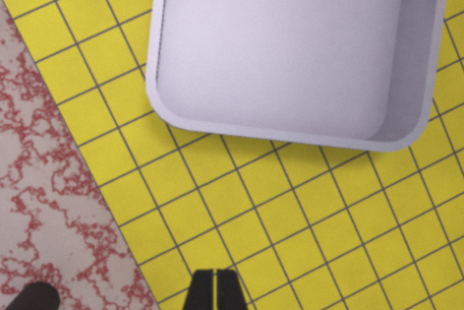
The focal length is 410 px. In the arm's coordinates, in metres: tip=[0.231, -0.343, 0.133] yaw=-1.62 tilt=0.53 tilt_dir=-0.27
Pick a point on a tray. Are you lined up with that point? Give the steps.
Tray: pixel (298, 32)
Where the gripper would land: (185, 193)
Offset right in the image ~ 0.072 m
Offset up in the image ~ 0.102 m
Image right, in the arm's axes = (cos(yaw), sin(yaw)) = (cos(-1.62), sin(-1.62)) = (-0.049, -0.999)
Image up, in the arm's axes = (-sin(yaw), cos(yaw)) = (0.999, -0.049)
Move = offset right * image right + offset up * image up = 0.072 * (-0.049, -0.999) + 0.102 * (0.999, -0.049) = (0.098, -0.077) m
Goal = tip + move = (0.231, -0.343) + (0.098, -0.077) = (0.329, -0.420) m
Distance to move = sqrt(0.098**2 + (-0.077)**2) = 0.125 m
Lined up (within 0.02 m)? 0.125 >= 0.02, so no
